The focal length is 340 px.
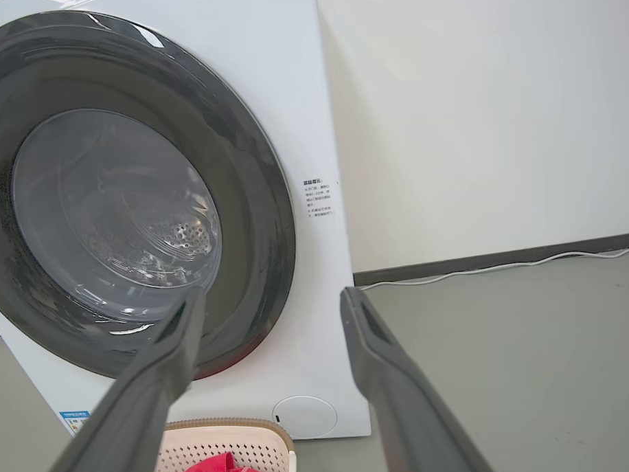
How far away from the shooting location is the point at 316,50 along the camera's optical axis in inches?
14.02

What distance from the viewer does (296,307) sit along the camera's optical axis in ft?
1.62

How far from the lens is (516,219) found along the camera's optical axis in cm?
96.6

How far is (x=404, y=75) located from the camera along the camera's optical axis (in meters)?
0.78

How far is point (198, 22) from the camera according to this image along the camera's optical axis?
0.34 metres

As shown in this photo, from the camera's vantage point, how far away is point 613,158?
0.91m

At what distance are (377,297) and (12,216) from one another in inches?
33.34

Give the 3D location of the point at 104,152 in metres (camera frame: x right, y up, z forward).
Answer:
(-0.268, 0.108, 0.399)

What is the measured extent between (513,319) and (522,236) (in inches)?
10.53

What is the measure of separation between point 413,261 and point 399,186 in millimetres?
235

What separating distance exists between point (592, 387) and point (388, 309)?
0.42 metres

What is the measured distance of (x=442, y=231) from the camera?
0.97m

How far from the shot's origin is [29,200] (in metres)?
0.42

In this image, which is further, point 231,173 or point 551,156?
point 551,156

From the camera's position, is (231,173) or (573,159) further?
(573,159)

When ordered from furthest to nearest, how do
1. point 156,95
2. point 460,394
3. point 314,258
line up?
point 460,394
point 314,258
point 156,95

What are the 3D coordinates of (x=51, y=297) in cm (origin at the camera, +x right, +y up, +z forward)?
(-40.2, -9.5, 46.2)

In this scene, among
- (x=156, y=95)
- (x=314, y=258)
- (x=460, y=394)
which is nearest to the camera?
(x=156, y=95)

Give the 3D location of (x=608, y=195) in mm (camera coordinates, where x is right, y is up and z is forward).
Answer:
(760, 105, 958)

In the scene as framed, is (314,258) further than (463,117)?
No

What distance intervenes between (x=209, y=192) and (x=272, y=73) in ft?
0.49

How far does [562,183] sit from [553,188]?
24 millimetres

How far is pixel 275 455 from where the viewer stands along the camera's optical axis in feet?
1.67
